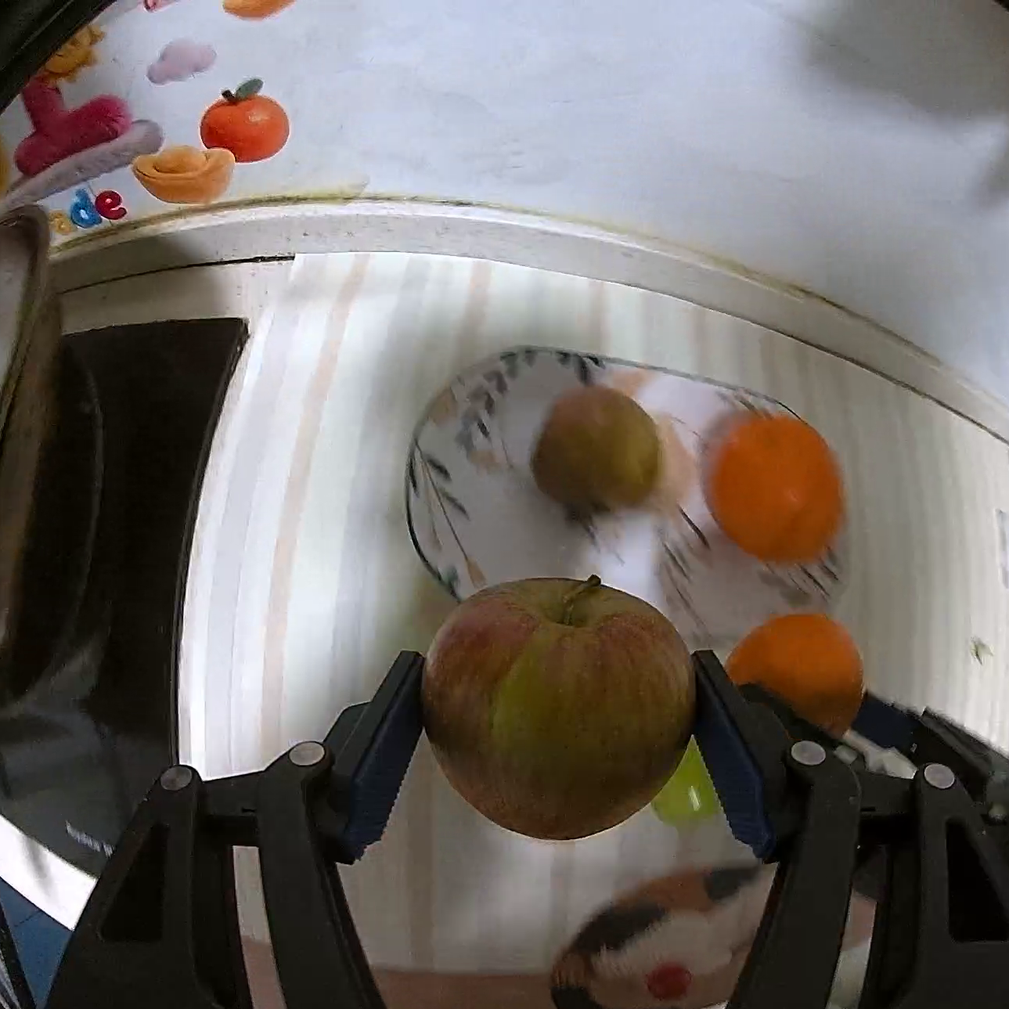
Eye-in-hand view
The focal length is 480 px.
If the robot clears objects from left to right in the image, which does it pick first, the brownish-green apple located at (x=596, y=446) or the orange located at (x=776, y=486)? The brownish-green apple.
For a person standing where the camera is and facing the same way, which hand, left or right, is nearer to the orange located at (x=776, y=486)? Right.
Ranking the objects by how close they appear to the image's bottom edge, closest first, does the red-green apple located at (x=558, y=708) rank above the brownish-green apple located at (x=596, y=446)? Yes.
